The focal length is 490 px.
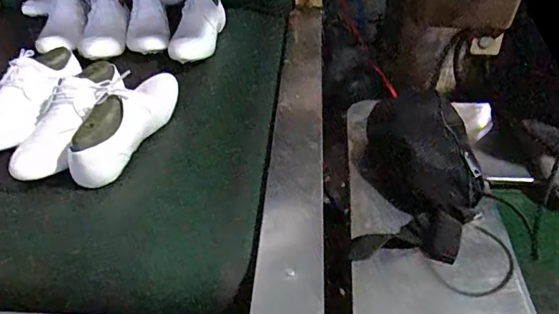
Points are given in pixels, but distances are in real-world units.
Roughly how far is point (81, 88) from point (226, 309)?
453mm

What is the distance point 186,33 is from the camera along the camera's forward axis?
3.495 feet

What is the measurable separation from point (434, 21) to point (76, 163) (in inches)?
42.59

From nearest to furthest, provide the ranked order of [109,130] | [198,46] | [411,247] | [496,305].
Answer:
1. [496,305]
2. [411,247]
3. [109,130]
4. [198,46]

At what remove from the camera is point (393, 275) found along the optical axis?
612 mm

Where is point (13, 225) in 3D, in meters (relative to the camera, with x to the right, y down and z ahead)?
(-0.412, 0.106, 0.758)

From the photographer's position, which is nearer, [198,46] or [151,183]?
[151,183]

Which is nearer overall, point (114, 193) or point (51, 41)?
point (114, 193)

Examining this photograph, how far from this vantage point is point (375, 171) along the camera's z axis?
74.0 cm

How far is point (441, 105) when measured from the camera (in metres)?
0.77

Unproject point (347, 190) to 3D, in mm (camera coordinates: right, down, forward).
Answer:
(104, 52, 745)

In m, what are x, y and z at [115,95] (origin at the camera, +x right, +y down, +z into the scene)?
(-0.259, -0.098, 0.775)

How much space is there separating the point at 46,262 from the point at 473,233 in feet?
2.09

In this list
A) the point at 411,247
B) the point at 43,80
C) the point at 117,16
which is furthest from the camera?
the point at 117,16

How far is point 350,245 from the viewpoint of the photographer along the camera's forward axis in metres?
0.64

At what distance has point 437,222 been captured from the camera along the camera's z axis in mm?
652

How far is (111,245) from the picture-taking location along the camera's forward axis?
0.78 m

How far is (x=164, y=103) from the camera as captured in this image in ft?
2.92

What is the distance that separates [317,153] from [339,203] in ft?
0.29

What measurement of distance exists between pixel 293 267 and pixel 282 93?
1.388ft

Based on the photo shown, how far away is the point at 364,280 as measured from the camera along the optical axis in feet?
1.99

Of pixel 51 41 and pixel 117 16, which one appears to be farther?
pixel 117 16

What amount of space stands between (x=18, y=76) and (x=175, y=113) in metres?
0.27
